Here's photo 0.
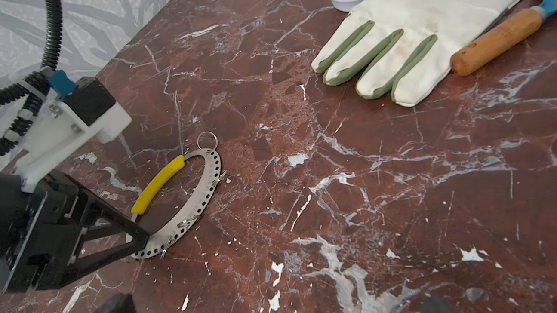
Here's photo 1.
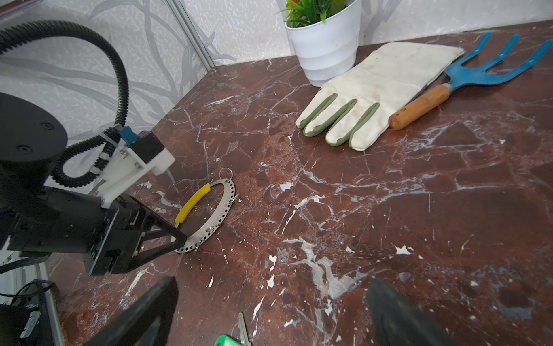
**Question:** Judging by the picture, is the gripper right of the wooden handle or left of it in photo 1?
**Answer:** left

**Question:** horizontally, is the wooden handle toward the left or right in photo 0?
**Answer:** right

